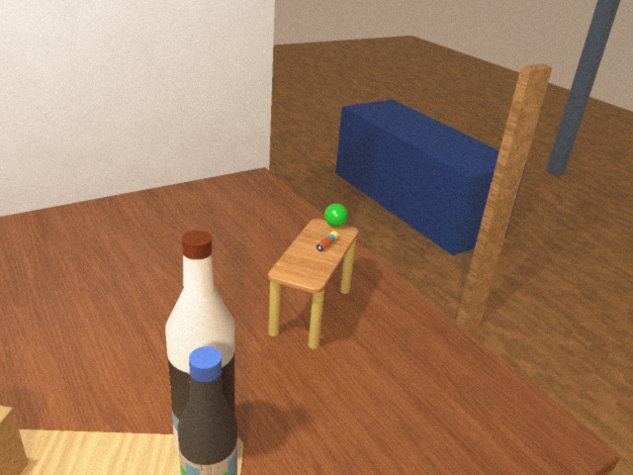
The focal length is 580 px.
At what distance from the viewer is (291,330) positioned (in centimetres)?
93.6

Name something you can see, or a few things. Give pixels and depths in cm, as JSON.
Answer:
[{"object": "bottle", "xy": [207, 420], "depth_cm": 55.7}, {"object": "ball", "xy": [335, 215], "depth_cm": 96.1}]

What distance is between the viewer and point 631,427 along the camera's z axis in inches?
66.85

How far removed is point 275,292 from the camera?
2.870 ft

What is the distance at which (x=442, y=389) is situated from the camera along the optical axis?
84.7 centimetres

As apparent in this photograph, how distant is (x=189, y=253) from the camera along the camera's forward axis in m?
0.581

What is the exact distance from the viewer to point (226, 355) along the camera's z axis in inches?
25.30

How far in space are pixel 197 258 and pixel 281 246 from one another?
568 mm

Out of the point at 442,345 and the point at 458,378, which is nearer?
the point at 458,378

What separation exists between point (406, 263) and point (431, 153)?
1.553ft

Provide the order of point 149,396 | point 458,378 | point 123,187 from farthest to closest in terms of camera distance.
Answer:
point 123,187 → point 458,378 → point 149,396

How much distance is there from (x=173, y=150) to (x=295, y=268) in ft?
1.898

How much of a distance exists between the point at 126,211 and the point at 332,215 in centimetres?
50.5

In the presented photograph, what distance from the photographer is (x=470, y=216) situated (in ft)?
7.769

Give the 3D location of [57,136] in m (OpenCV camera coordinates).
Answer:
(-0.517, -0.203, 1.155)

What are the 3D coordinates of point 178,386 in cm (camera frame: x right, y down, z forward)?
(-15.6, 16.8, 65.1)

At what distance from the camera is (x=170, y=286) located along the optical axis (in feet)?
3.318

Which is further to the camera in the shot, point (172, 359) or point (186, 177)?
point (186, 177)
